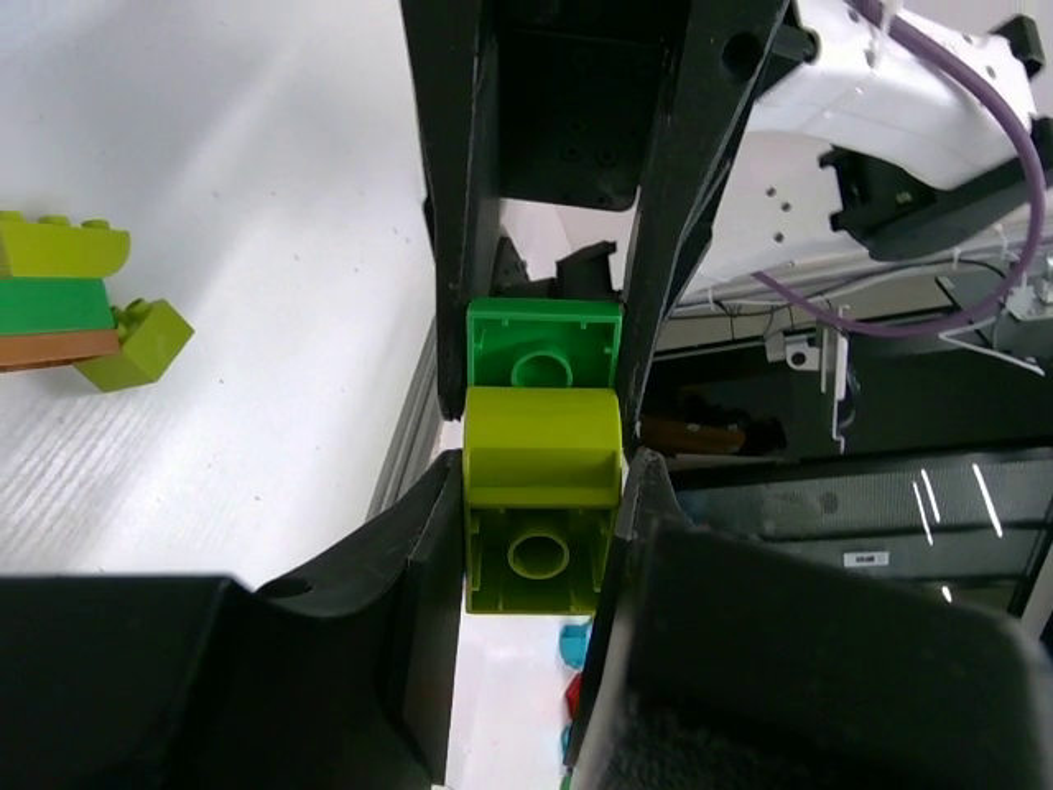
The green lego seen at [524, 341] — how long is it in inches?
I'd guess 1.2 inches.

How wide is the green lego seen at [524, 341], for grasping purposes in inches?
Something like 0.8 inches.

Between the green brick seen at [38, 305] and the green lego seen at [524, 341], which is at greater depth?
The green brick is the farther one.

